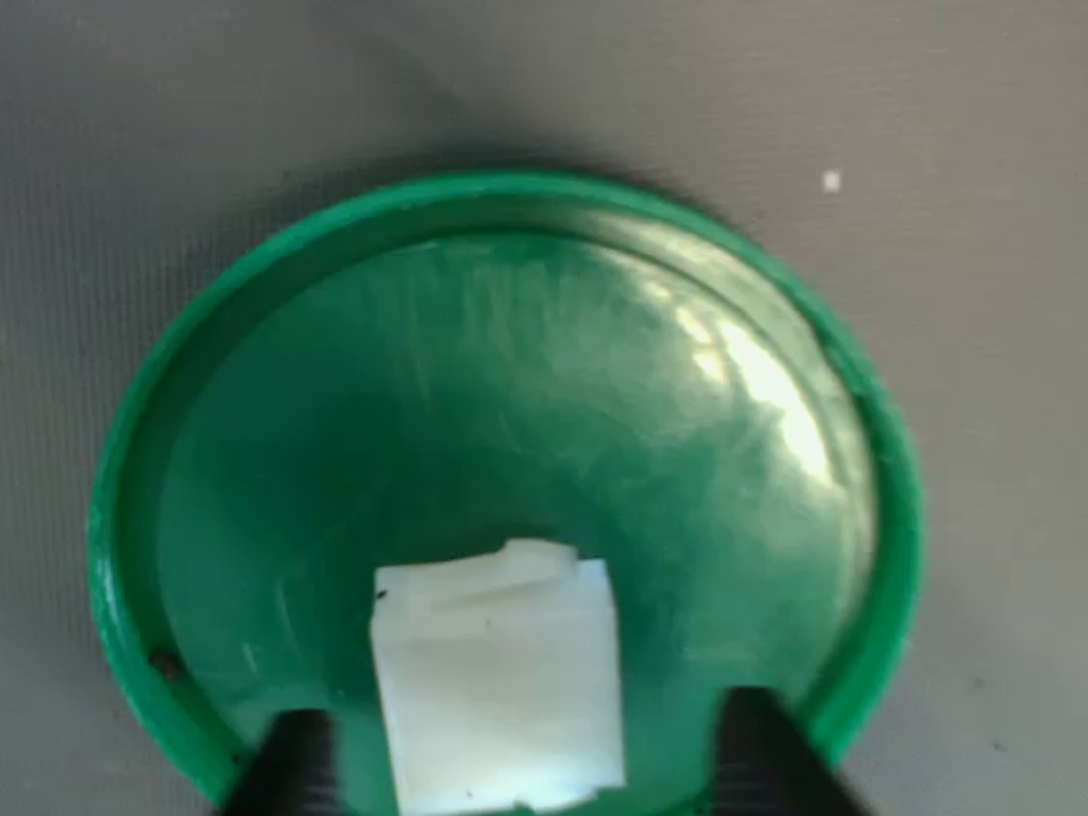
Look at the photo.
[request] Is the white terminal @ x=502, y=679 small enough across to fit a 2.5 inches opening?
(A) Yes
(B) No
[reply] (A)
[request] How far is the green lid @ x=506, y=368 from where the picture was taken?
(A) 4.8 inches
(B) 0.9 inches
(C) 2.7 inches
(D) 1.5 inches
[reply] (A)
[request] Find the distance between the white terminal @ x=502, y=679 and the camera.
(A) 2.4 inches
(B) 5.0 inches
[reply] (B)
